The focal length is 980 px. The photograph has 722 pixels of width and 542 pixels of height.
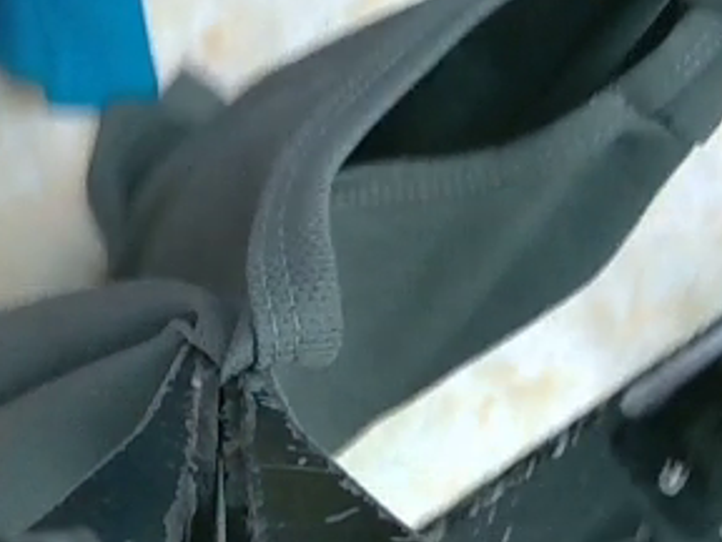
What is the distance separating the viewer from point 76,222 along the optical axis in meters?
0.476

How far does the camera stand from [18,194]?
0.469m

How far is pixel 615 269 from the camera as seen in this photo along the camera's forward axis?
23.49 inches

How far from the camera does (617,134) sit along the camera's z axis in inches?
9.80

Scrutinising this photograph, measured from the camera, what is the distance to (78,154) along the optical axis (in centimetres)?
48.8

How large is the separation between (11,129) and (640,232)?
372mm

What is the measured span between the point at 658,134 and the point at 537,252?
0.135 feet

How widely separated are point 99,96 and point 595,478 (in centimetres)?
33.1

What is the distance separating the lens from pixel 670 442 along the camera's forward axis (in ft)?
1.839

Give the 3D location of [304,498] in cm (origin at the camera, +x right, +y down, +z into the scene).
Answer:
(-0.5, 2.1, 9.0)

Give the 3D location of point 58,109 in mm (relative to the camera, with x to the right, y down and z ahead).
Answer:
(-155, -83, 485)

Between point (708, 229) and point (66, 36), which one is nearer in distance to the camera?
point (66, 36)

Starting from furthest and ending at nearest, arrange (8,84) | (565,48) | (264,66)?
(264,66)
(8,84)
(565,48)

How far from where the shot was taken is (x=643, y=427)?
562 millimetres

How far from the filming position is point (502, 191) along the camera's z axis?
0.787 feet

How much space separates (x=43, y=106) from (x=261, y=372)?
0.396 meters

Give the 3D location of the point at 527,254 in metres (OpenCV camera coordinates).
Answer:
(0.042, -0.004, 0.262)

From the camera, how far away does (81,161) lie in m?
0.487

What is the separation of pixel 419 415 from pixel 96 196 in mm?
200

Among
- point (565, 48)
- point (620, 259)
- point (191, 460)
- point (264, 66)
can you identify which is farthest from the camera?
point (620, 259)

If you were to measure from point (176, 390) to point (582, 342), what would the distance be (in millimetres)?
472

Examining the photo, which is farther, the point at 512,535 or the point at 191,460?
the point at 512,535
